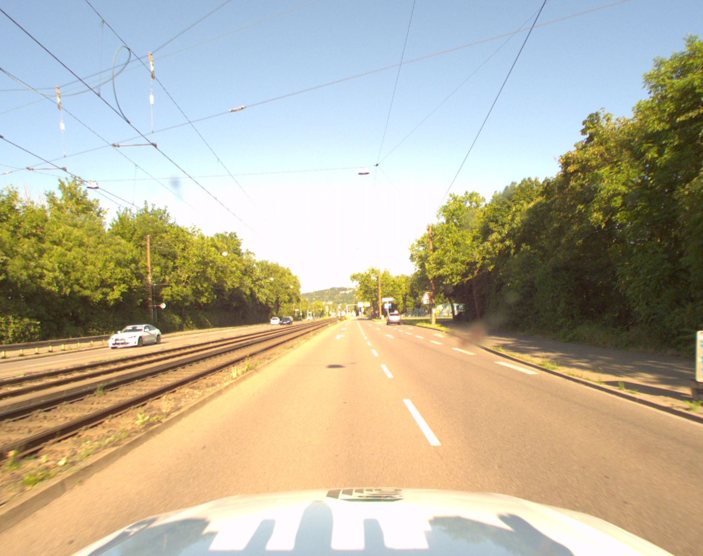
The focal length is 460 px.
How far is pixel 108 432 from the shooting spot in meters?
5.21

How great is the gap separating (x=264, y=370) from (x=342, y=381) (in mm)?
3242

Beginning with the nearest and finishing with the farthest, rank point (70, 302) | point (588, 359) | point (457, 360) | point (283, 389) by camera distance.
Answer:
1. point (283, 389)
2. point (588, 359)
3. point (457, 360)
4. point (70, 302)

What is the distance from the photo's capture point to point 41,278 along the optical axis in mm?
37857

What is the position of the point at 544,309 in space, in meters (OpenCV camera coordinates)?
(10.10, 1.69, 23.86)

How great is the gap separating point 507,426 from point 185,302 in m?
63.2

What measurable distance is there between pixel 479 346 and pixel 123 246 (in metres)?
42.7

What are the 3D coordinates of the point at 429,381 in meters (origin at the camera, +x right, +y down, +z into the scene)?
(1.72, 2.25, 9.92)

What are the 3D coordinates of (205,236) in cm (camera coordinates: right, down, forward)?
(-2505, -690, 8057)

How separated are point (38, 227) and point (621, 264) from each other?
4483 centimetres

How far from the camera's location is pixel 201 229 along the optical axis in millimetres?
70707

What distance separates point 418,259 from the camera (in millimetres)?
75546

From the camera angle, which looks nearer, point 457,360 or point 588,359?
point 588,359

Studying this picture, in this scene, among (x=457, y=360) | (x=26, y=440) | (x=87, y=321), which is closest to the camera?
(x=26, y=440)

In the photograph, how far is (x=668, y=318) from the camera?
13.1 m

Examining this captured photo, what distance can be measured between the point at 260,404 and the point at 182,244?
61.4m

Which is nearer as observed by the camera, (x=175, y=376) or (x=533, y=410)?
(x=533, y=410)

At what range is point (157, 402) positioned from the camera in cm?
781

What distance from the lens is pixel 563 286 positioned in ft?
71.0

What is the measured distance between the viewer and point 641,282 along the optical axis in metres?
15.2

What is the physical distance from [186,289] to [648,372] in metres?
63.0

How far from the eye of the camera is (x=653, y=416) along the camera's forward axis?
244 inches

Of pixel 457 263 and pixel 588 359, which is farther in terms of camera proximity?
pixel 457 263
